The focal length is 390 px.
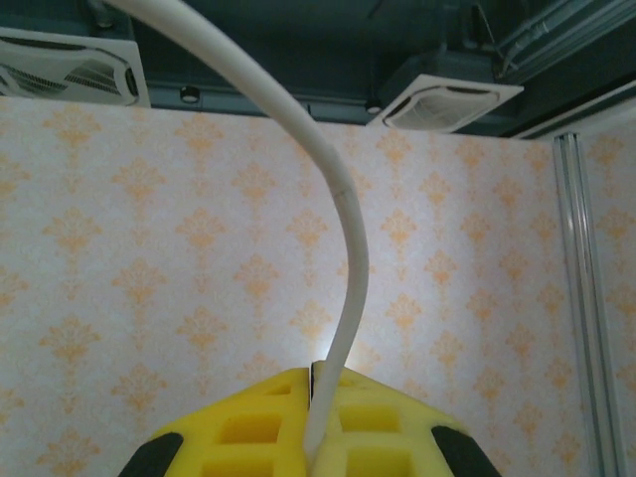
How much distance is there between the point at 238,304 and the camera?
1.643 feet

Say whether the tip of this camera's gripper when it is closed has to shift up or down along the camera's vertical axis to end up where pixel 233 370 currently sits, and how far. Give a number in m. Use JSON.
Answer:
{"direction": "down", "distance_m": 0.129}

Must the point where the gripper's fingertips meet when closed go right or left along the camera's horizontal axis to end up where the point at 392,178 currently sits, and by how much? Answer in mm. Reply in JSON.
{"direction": "right", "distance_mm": 118}

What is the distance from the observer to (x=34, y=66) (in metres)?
2.29

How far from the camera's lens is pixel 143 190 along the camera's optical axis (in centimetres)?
47.7

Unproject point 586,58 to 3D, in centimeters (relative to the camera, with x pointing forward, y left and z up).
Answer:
(282.6, -199.7, 132.4)

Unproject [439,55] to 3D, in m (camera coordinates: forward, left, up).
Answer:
(2.762, -0.900, 1.311)

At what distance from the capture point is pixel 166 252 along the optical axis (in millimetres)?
480

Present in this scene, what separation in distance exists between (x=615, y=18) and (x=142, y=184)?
3210 millimetres

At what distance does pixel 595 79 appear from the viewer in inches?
109.76

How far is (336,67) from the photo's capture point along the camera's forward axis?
128.47 inches

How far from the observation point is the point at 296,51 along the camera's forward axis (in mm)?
3111

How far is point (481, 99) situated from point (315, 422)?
3441mm

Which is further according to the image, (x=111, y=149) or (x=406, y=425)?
(x=111, y=149)

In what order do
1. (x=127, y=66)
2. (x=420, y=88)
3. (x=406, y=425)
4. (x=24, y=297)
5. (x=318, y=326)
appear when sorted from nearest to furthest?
(x=406, y=425), (x=24, y=297), (x=318, y=326), (x=127, y=66), (x=420, y=88)

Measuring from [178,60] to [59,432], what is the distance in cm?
296.0

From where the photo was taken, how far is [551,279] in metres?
0.66

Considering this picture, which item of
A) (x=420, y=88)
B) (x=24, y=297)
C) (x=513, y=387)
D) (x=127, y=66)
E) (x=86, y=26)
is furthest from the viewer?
(x=420, y=88)

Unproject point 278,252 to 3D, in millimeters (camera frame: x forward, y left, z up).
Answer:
(525, 46, -18)

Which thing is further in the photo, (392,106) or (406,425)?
(392,106)

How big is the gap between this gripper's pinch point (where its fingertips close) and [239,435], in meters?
0.03

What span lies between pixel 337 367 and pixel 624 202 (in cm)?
73.7

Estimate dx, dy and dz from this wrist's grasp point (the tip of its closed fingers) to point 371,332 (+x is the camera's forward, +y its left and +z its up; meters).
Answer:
(0.461, -0.081, -0.097)

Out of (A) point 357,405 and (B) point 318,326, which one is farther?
(B) point 318,326

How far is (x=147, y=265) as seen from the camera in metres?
0.47

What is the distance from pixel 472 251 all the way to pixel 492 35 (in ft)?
9.41

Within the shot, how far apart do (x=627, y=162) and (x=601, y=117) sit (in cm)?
303.6
